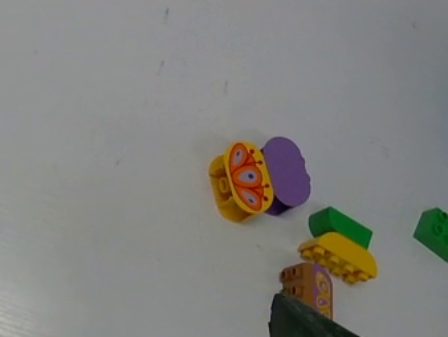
Question: From the yellow lego at [351, 263], is the gripper toward the left or right edge of the image?
Answer: Left.

Question: Is the gripper positioned left of the green brick at [325, 220]? Return a boolean.
Answer: True

Question: Is the gripper's fingertip position short of the yellow lego at [351, 263] after moving 0.1 m forward? Return a boolean.
Answer: True

